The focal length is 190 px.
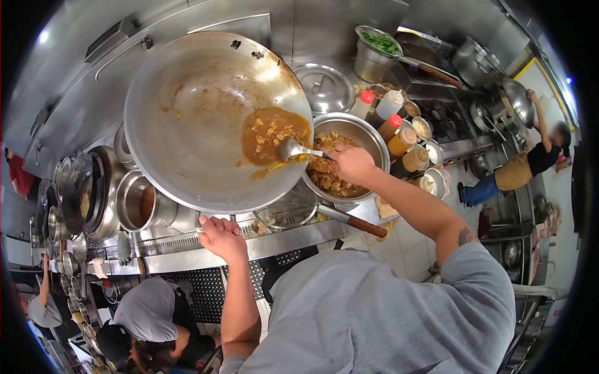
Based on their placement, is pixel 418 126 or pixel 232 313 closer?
pixel 232 313

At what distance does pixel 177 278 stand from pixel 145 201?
3.127ft

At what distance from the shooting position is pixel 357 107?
2.279 ft

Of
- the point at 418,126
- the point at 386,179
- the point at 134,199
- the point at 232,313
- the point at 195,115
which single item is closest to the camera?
the point at 232,313

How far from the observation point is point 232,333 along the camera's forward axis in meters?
0.314

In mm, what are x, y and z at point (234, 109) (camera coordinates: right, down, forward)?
(-199, -271, 603)

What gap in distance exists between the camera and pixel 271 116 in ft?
2.044

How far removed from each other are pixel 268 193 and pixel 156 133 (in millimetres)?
345

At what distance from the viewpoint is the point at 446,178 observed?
0.684 m

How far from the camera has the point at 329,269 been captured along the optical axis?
0.361 m

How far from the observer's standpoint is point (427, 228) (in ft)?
1.057

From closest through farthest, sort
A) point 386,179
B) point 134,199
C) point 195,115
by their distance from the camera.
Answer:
point 386,179 < point 195,115 < point 134,199

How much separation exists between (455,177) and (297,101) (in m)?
1.888

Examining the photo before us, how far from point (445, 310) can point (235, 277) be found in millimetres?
367

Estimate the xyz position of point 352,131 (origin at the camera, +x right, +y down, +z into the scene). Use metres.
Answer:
(0.255, -0.238, 0.759)

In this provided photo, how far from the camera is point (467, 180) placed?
55.22 inches

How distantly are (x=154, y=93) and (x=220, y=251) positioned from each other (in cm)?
43.1

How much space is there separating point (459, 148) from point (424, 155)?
853mm

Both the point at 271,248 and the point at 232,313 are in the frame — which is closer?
the point at 232,313

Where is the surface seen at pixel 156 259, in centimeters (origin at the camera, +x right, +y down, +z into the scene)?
(-58.1, 30.6, 63.5)

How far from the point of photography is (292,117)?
609 mm

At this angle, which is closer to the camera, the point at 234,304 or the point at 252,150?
the point at 234,304

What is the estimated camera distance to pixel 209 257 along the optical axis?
24.94 inches
